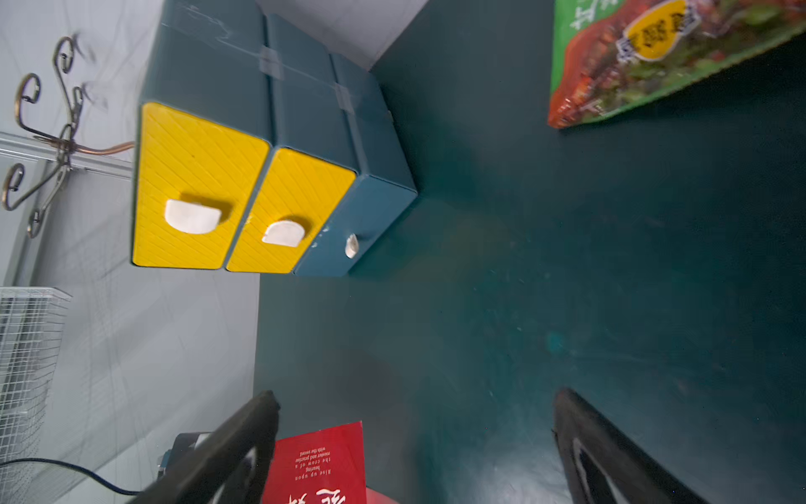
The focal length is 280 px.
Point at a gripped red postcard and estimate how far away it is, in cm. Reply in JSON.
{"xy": [317, 473], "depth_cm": 24.2}
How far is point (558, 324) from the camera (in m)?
0.20
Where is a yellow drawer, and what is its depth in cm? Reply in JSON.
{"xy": [303, 190], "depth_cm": 24.9}
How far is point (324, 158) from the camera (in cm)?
23.0
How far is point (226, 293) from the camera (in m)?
0.73
